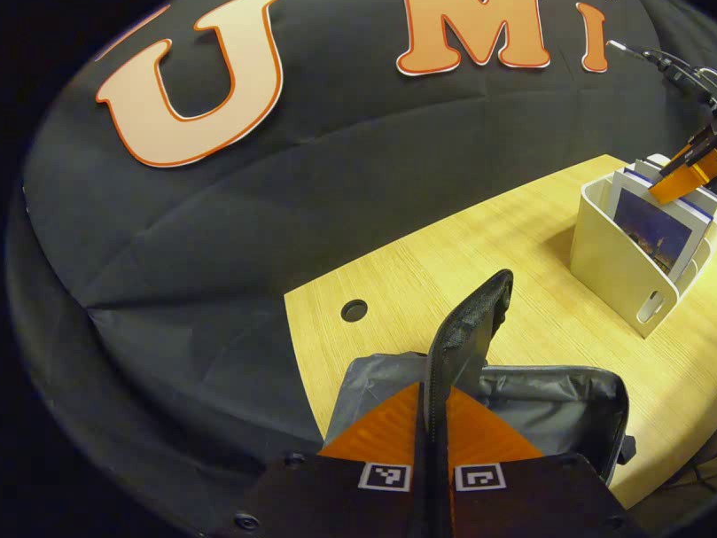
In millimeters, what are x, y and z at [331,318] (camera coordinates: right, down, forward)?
(-59, 115, 579)

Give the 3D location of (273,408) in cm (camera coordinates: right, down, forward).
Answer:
(-25.6, 41.9, 67.0)

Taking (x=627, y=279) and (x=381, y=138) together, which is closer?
(x=627, y=279)

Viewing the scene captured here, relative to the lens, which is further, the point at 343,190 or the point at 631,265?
the point at 343,190

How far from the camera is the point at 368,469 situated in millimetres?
64

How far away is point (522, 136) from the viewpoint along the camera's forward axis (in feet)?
1.774

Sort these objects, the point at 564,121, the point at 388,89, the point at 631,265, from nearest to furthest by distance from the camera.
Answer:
the point at 631,265, the point at 388,89, the point at 564,121

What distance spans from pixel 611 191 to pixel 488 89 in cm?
33.8

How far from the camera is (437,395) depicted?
111 millimetres

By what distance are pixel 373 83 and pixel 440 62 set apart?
130 millimetres

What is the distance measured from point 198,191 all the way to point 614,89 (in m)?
1.157

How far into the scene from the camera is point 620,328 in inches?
12.89

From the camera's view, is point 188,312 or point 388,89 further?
point 188,312

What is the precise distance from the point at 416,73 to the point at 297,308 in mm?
592

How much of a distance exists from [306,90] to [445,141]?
30.4 cm

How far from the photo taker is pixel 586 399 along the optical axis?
0.260 metres

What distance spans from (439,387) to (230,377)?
709mm

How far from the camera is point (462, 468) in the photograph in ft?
0.197

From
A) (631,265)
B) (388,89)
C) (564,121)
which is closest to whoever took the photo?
(631,265)

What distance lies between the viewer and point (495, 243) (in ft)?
1.877

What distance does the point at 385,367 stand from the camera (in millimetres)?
422

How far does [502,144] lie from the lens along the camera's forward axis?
548 millimetres

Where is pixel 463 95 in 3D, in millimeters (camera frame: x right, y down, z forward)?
(178, -387, 425)
